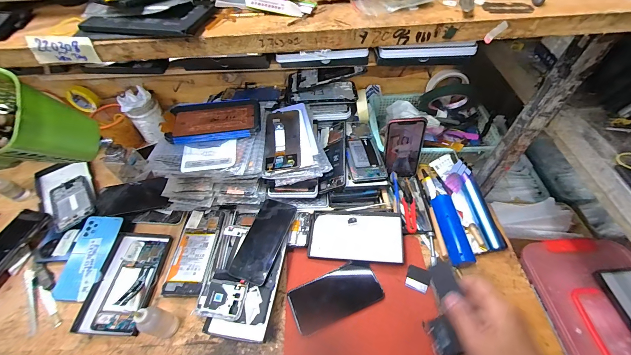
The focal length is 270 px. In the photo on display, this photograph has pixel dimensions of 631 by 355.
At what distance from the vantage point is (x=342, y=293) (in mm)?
462

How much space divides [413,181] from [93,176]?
74.9 centimetres

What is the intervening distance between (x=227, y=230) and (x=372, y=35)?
0.419 meters

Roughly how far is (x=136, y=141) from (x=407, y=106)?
691 mm

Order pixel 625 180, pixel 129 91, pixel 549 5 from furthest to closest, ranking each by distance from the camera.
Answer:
pixel 129 91 → pixel 625 180 → pixel 549 5

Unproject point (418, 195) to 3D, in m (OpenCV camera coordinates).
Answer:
(0.224, 0.040, 0.590)

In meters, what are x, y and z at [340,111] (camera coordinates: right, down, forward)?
(0.058, -0.153, 0.628)

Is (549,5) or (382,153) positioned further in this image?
(382,153)

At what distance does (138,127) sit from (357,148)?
0.524 metres

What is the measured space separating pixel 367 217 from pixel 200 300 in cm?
32.8

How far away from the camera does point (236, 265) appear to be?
0.478m

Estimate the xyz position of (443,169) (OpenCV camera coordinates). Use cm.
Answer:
(27.9, -1.7, 59.3)

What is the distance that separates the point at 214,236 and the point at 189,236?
0.046 m

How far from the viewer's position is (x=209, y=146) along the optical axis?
0.505 m

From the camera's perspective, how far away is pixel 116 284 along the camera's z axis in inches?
18.57

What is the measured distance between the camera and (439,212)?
1.677ft

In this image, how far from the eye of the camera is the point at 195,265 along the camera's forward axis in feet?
1.597

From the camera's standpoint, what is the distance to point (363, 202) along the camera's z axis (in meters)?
0.579

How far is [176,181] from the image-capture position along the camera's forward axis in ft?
1.705

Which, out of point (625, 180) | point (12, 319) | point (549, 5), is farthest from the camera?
point (12, 319)

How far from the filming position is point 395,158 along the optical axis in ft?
1.900

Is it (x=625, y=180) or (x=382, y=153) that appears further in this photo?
(x=382, y=153)
